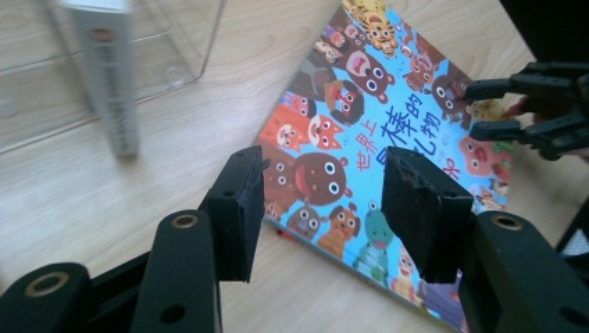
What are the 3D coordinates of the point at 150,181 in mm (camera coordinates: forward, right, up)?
(202, -97, -10)

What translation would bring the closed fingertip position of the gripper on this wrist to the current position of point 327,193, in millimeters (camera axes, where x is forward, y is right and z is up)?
(118, 15, -19)

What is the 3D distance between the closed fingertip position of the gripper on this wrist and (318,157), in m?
0.125

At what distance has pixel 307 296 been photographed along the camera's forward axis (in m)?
0.224

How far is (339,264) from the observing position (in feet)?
0.793

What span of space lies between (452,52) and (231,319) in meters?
0.398

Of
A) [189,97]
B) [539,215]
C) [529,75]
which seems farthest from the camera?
[539,215]

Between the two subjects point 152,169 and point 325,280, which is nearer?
point 152,169

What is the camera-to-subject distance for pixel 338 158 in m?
0.243

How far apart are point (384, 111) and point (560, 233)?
301mm

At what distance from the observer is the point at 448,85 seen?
0.330 metres

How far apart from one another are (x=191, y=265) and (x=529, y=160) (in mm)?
468

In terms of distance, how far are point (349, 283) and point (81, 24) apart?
0.755ft

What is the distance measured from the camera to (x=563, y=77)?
29.9 cm

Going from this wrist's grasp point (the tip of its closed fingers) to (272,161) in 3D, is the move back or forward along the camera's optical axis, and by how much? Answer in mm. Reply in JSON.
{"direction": "forward", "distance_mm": 107}

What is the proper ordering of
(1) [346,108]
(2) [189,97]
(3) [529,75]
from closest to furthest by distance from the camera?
(2) [189,97], (1) [346,108], (3) [529,75]

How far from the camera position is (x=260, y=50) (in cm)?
26.6

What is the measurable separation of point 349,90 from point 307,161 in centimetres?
8.3

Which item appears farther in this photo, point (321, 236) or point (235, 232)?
point (321, 236)

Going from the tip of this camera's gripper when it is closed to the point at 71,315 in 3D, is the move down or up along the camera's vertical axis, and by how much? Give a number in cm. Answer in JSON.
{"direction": "down", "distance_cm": 2.3}

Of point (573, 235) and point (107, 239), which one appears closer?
point (107, 239)

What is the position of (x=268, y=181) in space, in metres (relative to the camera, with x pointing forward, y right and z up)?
(0.214, -0.018, -0.010)

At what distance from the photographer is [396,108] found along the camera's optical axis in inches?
11.26

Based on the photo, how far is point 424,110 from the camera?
30.2 centimetres

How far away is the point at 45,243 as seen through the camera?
0.171m

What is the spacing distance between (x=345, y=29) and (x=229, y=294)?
0.823 feet

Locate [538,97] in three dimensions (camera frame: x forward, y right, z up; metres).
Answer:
(0.315, 0.257, 0.073)
